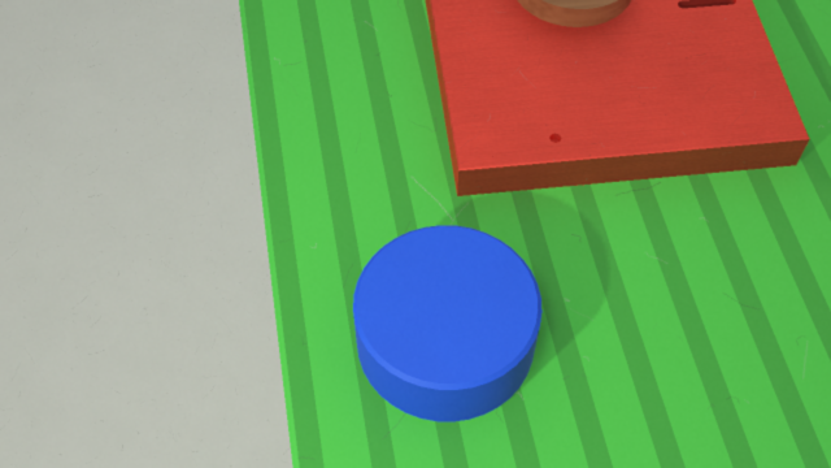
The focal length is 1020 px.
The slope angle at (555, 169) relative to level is 90 deg.
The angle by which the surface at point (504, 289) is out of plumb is 90 deg.
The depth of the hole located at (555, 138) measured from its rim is 0.4 centimetres.
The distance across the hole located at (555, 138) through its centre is 0.4 centimetres.
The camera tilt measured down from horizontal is 57 deg.
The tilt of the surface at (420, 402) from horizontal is 90 deg.
